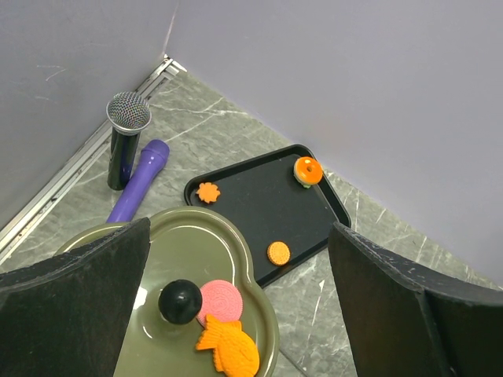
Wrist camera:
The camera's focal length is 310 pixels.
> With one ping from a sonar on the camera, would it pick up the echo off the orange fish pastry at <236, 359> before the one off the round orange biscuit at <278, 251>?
yes
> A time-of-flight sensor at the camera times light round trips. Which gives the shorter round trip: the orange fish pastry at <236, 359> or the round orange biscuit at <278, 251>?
the orange fish pastry
